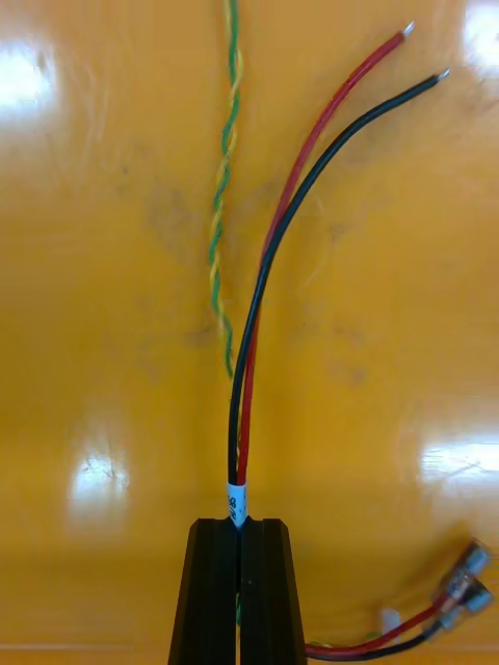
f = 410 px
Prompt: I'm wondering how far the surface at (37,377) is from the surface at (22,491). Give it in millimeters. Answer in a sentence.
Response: Going straight from the surface at (22,491) to the surface at (37,377) covers 37 mm.

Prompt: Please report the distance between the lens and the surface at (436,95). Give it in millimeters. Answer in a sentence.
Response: The depth at the surface at (436,95) is 83 mm.

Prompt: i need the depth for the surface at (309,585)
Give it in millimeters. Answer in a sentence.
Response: From the viewpoint of this photo, the surface at (309,585) is 125 mm away.

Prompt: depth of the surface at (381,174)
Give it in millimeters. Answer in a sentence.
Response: The z-distance from the camera to the surface at (381,174) is 88 mm.

